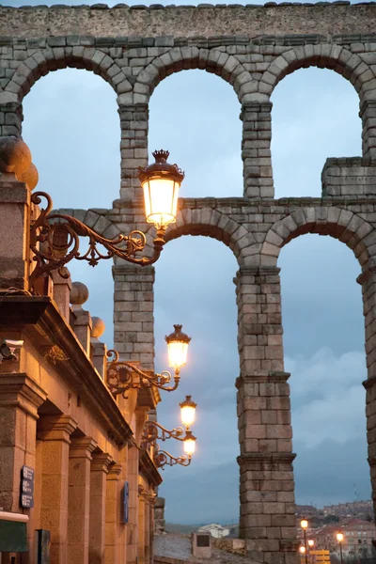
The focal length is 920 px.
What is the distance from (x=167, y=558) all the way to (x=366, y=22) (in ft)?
56.1

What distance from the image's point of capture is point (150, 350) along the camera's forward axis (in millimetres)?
25828

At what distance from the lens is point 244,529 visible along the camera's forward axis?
25.3 m

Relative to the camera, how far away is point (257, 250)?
26859 mm

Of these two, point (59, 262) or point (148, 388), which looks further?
point (148, 388)

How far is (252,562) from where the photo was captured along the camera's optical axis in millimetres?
23688

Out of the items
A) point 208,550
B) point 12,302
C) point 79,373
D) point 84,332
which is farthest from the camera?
point 208,550

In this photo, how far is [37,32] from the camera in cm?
2841

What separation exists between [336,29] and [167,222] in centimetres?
2219

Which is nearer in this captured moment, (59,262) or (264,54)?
(59,262)

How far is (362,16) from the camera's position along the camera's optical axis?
93.6 feet

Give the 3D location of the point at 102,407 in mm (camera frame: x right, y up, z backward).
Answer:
(-1090, -1608, -11727)

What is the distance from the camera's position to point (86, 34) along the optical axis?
93.4ft

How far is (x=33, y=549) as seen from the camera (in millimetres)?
8078

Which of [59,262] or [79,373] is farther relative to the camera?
[79,373]

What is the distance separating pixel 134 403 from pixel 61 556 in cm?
649

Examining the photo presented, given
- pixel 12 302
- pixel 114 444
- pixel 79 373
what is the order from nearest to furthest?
pixel 12 302, pixel 79 373, pixel 114 444

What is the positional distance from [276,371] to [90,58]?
36.5 feet

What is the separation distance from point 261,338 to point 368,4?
36.6 feet

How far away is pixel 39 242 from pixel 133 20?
21.8 metres

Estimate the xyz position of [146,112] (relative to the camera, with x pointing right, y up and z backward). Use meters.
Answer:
(-1.27, 5.17, -27.88)

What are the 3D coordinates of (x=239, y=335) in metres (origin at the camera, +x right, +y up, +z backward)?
(1.53, -1.59, -27.34)

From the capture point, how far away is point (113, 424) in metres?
13.1
